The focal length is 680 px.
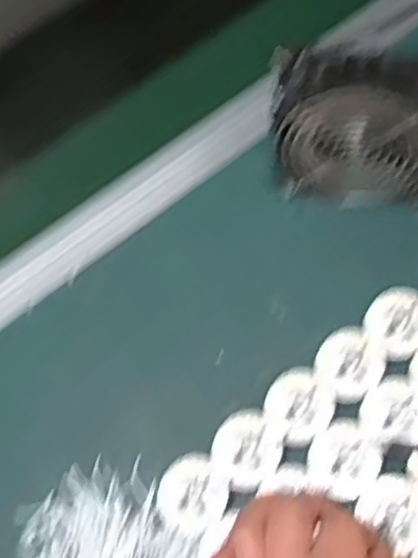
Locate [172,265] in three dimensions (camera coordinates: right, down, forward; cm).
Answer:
(-3.1, -1.1, 56.8)

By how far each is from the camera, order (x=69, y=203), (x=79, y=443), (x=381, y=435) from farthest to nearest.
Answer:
(x=69, y=203), (x=79, y=443), (x=381, y=435)

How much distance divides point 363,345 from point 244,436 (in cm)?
10.2

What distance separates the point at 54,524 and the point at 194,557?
0.100m

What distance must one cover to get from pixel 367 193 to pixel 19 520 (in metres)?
0.342

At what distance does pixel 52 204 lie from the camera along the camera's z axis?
3.354 feet

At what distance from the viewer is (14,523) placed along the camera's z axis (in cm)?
47.0

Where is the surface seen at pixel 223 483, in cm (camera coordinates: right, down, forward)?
(1.0, 13.2, 43.7)

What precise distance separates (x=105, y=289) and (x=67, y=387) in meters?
0.084

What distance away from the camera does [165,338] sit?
55.7 centimetres

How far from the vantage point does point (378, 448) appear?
1.409 ft

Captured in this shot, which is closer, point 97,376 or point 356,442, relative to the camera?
point 356,442

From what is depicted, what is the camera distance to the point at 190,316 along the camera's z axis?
563 millimetres

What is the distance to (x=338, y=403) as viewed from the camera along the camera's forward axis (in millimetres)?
447

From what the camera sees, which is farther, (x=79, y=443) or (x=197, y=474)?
(x=79, y=443)

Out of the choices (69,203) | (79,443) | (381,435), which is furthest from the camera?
(69,203)

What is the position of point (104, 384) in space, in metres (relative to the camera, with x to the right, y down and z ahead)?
(-0.081, 0.082, 0.533)

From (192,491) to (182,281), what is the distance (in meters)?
0.187

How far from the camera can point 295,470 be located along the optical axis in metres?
0.436

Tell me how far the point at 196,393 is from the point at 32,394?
12.9cm

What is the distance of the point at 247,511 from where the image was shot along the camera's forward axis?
1.321 ft

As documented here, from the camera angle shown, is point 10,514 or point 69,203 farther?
point 69,203

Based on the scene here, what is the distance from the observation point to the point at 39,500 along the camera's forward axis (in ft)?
1.580
